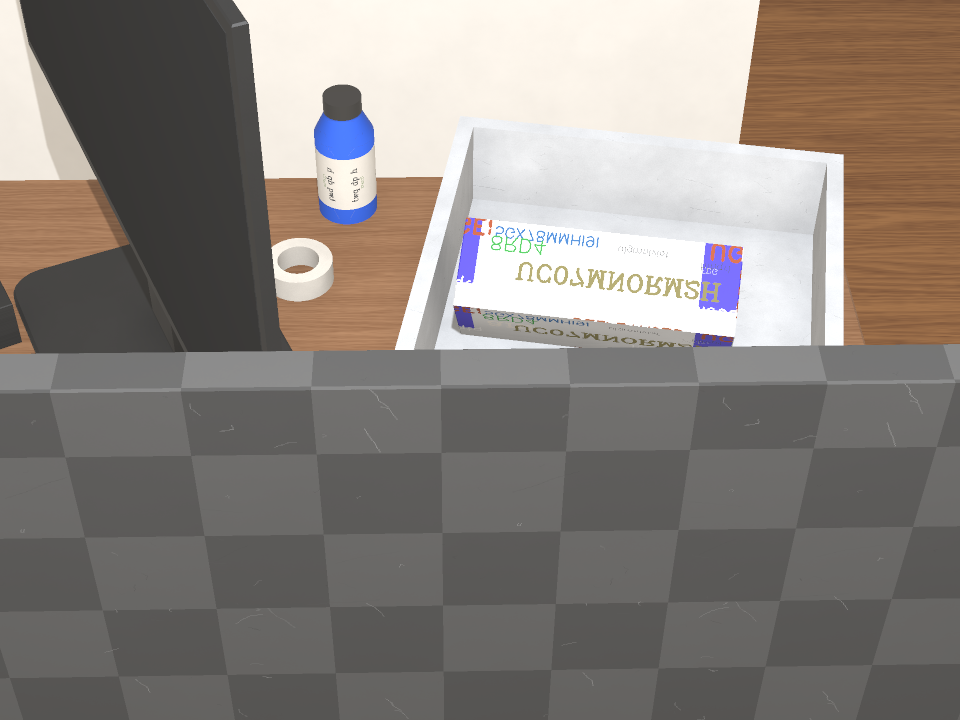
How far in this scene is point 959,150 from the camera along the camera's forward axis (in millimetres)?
2672

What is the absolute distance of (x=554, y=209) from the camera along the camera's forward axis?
1.346 meters

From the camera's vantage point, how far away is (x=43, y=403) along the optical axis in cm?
58.8

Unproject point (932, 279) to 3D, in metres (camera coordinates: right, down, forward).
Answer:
(0.666, -0.118, 2.447)

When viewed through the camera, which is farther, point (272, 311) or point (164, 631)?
point (272, 311)

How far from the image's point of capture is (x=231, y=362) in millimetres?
596

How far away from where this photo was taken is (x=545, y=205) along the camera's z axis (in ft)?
4.422

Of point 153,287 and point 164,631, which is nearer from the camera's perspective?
point 164,631

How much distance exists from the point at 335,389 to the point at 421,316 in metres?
0.562

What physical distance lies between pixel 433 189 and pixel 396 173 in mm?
468

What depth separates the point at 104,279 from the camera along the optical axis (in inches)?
49.97

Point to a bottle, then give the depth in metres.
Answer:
(345,157), 1.288 metres

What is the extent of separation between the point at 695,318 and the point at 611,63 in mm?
640

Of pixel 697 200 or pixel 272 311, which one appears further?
pixel 697 200

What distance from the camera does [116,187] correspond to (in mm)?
1161

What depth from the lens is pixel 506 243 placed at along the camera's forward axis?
46.64 inches

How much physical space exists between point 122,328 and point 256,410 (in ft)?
2.182

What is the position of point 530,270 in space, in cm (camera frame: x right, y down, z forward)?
(3.6, -6.3, 117.8)
